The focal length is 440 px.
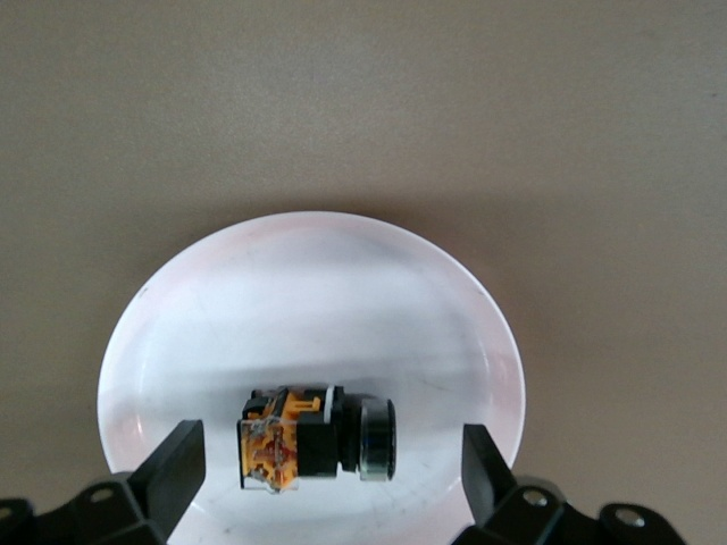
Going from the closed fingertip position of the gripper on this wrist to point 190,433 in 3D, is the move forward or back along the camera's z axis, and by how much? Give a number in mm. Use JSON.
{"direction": "back", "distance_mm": 26}

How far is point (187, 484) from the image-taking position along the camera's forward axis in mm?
136

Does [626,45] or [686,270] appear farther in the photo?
[686,270]

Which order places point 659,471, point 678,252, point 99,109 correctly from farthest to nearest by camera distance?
point 659,471, point 678,252, point 99,109

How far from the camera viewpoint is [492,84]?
0.182 m

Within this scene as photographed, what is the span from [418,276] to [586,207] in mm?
82

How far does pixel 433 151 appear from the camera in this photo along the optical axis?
0.611ft

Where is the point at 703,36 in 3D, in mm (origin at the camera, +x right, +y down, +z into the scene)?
(141, -100, 183)

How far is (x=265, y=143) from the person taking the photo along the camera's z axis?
181mm

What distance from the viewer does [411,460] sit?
217 mm

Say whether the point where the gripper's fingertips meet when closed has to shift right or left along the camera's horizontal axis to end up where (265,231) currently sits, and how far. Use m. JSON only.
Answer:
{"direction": "left", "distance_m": 0.030}

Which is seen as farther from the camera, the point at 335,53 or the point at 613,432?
the point at 613,432

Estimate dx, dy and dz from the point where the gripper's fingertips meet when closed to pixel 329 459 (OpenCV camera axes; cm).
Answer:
(-0.4, 1.8, 2.0)

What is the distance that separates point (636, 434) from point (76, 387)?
27.5cm

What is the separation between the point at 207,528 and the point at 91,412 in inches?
3.08

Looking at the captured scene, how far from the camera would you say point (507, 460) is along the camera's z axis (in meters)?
0.200

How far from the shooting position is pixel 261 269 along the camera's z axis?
0.189 m

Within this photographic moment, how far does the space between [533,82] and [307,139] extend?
0.320 feet

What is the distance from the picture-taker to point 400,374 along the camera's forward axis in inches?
8.13

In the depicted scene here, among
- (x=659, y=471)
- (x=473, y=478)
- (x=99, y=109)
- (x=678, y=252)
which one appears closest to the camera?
(x=473, y=478)

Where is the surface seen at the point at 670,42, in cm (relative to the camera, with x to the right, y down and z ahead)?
(12.8, -9.7, 18.3)

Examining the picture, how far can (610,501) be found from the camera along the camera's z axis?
0.762 feet

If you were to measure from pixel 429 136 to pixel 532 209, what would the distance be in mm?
56

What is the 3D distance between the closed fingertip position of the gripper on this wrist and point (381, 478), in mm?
38

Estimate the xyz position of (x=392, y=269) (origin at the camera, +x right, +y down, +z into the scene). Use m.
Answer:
(0.011, -0.002, 0.191)

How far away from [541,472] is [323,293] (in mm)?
148
